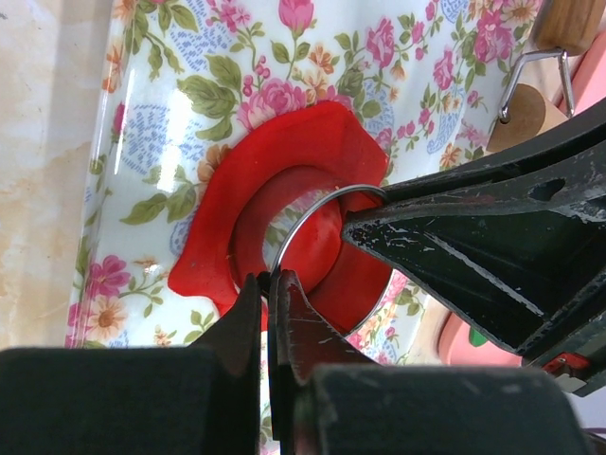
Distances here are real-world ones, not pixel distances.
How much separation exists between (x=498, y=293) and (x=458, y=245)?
23mm

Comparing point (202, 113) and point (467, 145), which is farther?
point (467, 145)

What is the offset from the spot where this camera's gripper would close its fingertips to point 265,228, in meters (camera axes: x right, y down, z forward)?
(-0.003, -0.019, 0.001)

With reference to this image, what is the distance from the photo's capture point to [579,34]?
256 mm

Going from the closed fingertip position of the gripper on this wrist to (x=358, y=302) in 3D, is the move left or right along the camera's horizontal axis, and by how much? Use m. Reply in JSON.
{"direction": "right", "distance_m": 0.035}

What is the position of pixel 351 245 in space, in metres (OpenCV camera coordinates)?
(0.022, 0.009, 0.193)

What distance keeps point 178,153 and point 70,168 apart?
33 millimetres

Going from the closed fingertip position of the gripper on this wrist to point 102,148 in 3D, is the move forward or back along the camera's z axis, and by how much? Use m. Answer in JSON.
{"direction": "back", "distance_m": 0.030}

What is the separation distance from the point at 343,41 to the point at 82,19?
95 millimetres

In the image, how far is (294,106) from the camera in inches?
6.24

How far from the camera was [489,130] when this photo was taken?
242 millimetres

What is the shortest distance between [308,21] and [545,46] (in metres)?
0.195

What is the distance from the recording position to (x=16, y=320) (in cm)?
12.1

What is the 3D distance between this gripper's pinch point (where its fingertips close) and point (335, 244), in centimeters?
4.8

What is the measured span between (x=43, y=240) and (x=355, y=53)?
0.440ft

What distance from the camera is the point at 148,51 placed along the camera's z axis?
0.384 ft

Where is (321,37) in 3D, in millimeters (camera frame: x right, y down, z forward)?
(7, -71, 154)

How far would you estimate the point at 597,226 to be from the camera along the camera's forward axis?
0.407ft

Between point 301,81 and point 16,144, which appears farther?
point 301,81

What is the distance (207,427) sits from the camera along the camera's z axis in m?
0.031

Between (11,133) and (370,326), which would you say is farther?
(370,326)

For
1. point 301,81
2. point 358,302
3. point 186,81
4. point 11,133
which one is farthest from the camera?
point 358,302

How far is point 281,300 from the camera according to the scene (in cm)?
11.3

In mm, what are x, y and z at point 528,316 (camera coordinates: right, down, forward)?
(78, 31, 147)

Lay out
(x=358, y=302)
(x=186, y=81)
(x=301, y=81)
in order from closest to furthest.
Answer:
(x=186, y=81) → (x=301, y=81) → (x=358, y=302)

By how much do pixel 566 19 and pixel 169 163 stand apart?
256 mm

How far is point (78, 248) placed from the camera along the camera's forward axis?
125mm
